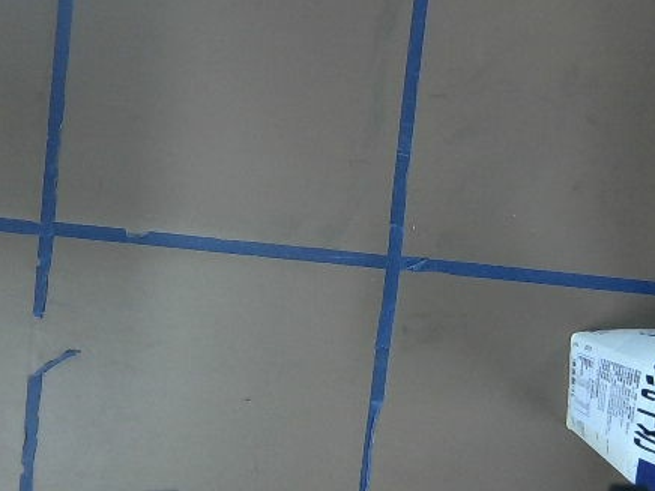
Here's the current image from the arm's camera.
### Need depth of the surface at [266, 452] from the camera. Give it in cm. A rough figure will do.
About 50 centimetres

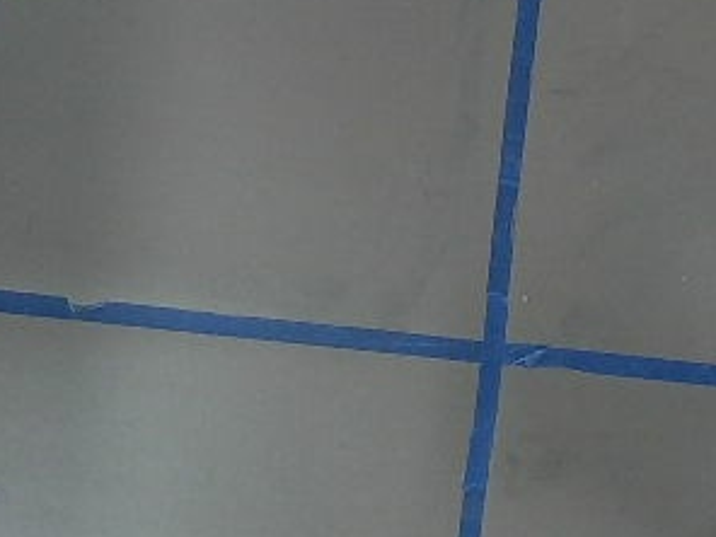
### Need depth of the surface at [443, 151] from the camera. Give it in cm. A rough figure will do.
About 50 centimetres

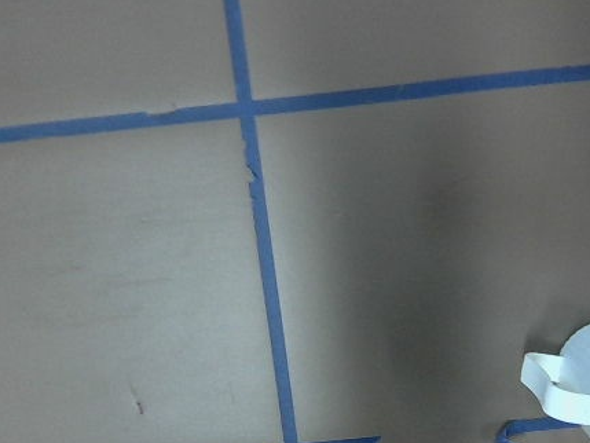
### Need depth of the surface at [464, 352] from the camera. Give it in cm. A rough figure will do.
About 43 centimetres

